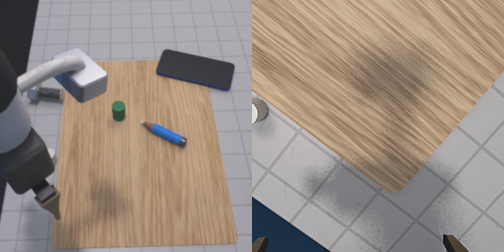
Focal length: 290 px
How far does the camera sit from the surface at (483,152), in centimetres?
25.6 cm.

how about the surface at (280,233), is it farther than 190 cm from the camera
Reply YES or NO.
NO.

Please estimate how far the surface at (483,152) lies from the surface at (468,247). Report lengths in centimetres.
9.2 cm.

Work out how far the surface at (357,221) is from the camera's viewpoint. Report lengths in centimetres.
25.9 cm.

i need the depth for the surface at (333,223)
Report lengths in centimetres.
25.8 cm.

Which sits in front relative to the camera, the surface at (468,247) or the surface at (323,78)?
The surface at (323,78).

Along the viewing direction, how far away is the surface at (392,159), in centimetres?
24.9 cm.

